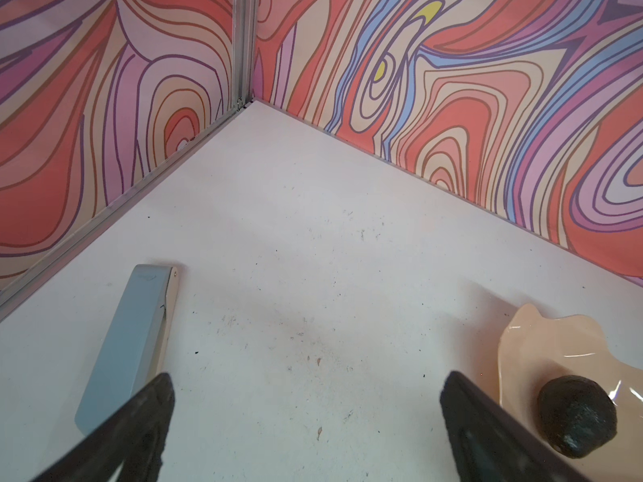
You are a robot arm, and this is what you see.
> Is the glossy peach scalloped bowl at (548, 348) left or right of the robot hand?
For the glossy peach scalloped bowl at (548, 348), it's right.
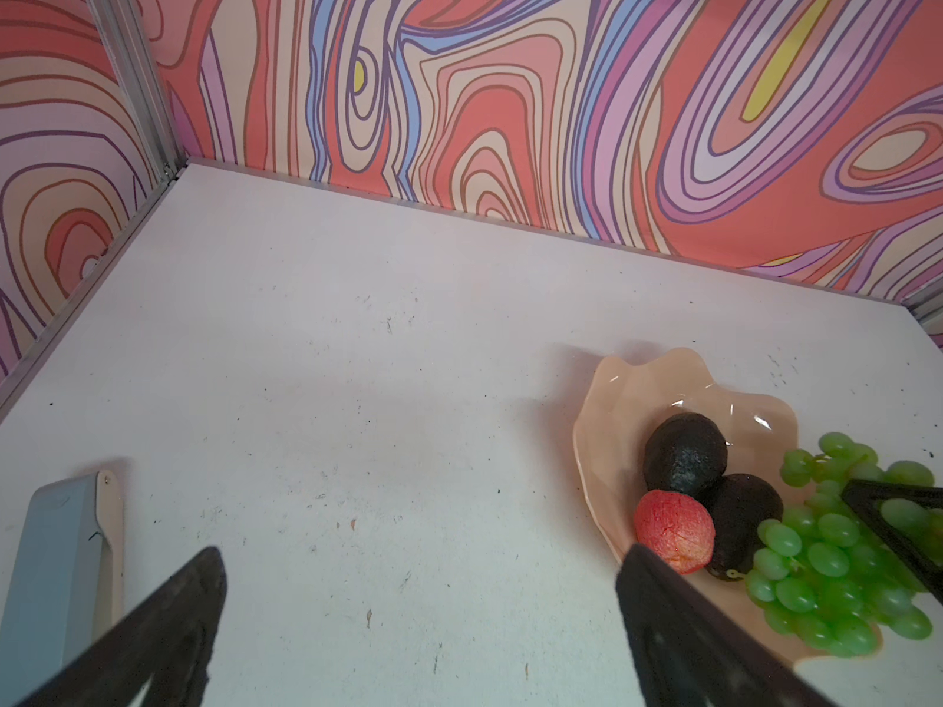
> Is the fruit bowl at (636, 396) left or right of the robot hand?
For the fruit bowl at (636, 396), it's right.
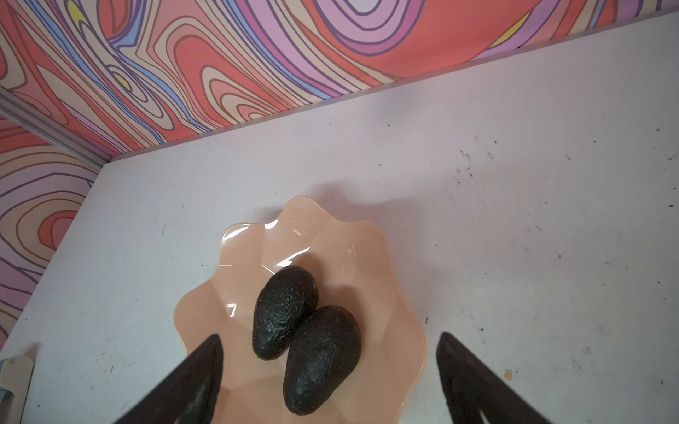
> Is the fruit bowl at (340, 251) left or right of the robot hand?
For the fruit bowl at (340, 251), it's right.
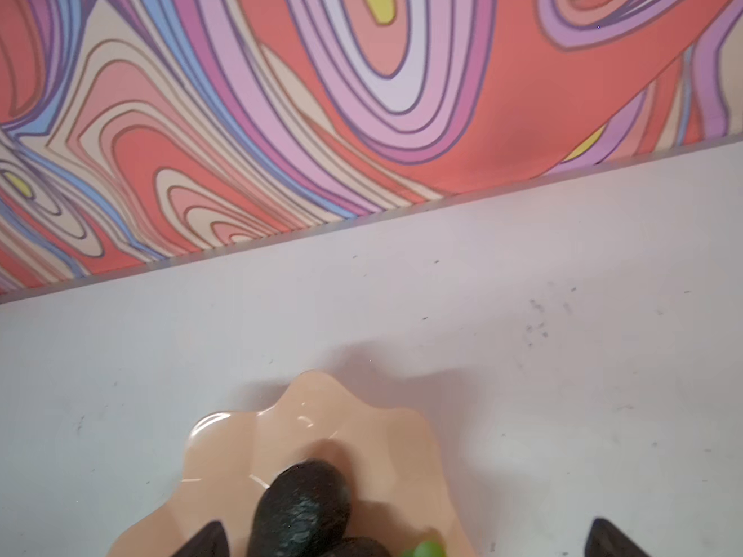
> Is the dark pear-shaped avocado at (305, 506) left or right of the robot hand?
For the dark pear-shaped avocado at (305, 506), it's left.
